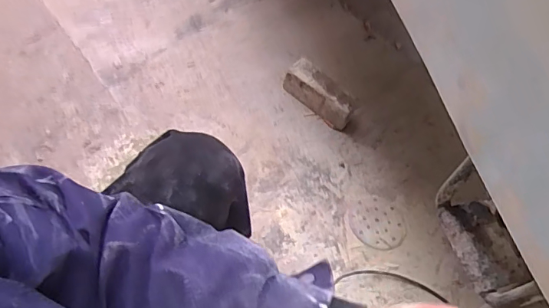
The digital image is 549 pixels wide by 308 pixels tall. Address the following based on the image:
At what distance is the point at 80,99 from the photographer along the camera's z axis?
117.6 cm

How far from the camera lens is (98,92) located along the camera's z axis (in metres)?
1.189

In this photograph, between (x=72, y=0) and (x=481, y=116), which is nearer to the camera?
(x=481, y=116)

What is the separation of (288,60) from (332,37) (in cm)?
20.8

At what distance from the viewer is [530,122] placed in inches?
17.09

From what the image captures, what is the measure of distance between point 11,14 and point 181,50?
0.534 meters

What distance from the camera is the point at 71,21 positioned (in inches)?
55.71

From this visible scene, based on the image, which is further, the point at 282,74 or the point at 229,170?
the point at 282,74

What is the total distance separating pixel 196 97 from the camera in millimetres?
1278

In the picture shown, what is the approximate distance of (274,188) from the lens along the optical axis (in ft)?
3.599

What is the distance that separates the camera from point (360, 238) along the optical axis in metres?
1.087

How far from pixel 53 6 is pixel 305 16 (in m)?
0.832

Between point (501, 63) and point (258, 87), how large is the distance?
0.884 m

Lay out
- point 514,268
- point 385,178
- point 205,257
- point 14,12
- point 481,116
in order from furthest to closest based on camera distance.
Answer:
point 14,12 → point 385,178 → point 514,268 → point 481,116 → point 205,257

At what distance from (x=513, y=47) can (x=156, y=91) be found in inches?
39.62

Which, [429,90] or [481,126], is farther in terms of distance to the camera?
[429,90]

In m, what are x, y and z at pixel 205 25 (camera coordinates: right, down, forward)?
(-0.223, -0.412, 1.428)

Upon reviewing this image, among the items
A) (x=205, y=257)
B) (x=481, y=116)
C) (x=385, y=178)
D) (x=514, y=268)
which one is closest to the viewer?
(x=205, y=257)

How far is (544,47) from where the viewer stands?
0.401 m

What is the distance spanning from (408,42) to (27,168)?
1359 mm

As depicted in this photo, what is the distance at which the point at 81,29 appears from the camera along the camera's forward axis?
1.376m

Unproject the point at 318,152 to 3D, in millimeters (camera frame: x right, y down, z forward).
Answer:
(119, -5, 1198)

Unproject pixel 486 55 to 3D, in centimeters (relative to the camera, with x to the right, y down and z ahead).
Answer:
(22.8, -10.6, 47.8)
